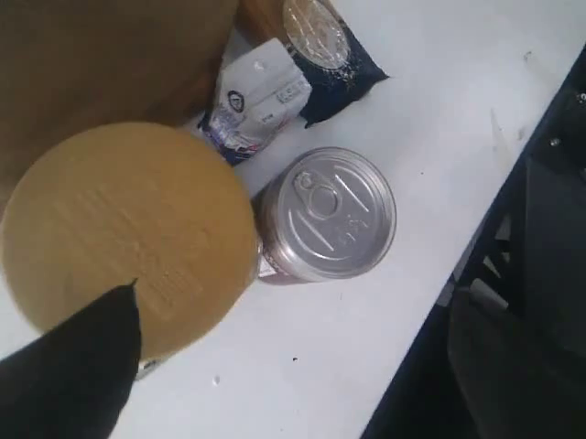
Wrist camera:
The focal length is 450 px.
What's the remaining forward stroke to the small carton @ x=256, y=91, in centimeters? 17
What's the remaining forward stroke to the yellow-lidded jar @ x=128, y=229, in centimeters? 6
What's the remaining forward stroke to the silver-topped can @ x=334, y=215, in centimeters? 13
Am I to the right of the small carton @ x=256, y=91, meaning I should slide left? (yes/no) Yes
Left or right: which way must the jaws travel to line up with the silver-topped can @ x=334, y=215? right
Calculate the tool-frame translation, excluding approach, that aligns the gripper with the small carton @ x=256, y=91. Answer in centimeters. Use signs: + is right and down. (-2, -4)
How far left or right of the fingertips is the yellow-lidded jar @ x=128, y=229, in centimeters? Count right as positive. -6
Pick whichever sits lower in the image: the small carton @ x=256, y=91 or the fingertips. The fingertips
